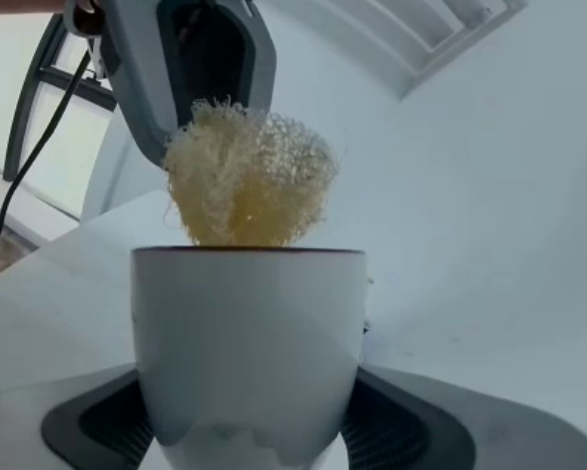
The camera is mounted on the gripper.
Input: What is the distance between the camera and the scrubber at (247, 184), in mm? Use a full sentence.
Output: The scrubber at (247, 184) is at a depth of 67mm.
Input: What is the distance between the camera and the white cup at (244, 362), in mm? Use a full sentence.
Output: The white cup at (244, 362) is at a depth of 42mm.
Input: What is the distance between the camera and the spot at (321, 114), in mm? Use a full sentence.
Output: The spot at (321, 114) is at a depth of 931mm.
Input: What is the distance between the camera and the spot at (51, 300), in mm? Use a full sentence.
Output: The spot at (51, 300) is at a depth of 142mm.
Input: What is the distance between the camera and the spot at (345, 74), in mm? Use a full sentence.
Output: The spot at (345, 74) is at a depth of 897mm.
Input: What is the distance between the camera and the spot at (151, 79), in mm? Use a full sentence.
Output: The spot at (151, 79) is at a depth of 61mm.
